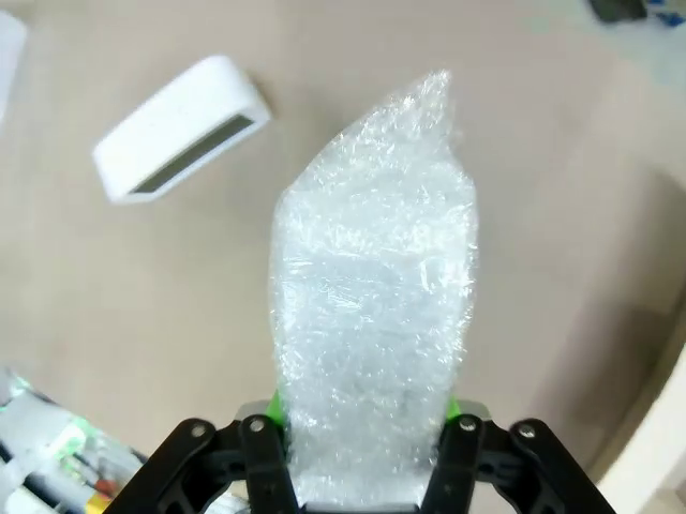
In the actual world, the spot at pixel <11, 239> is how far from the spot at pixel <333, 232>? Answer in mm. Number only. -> 472
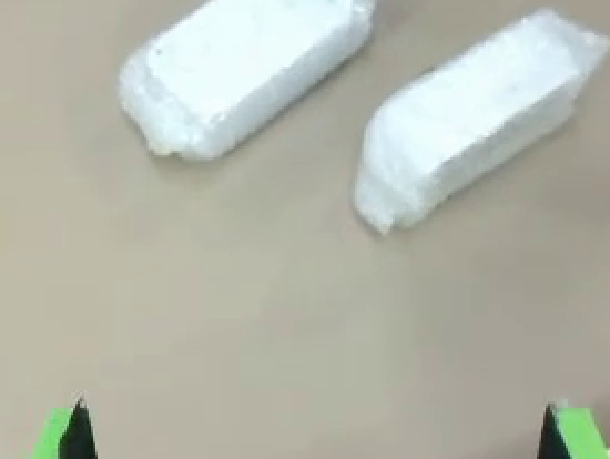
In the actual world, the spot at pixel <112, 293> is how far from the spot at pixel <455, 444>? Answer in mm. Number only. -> 228
